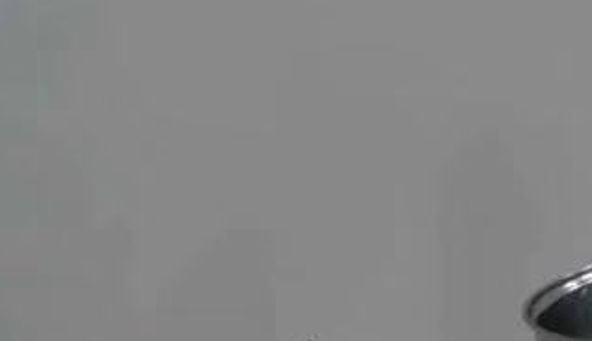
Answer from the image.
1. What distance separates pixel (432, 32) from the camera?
about 0.640 m
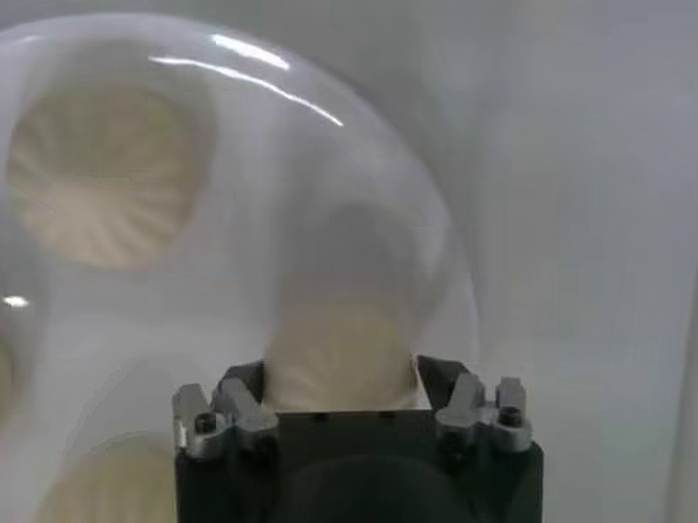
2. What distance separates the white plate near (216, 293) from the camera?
about 0.236 m
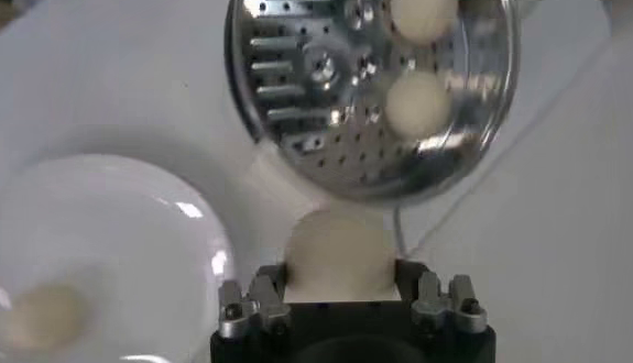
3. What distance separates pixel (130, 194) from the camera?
about 0.474 m
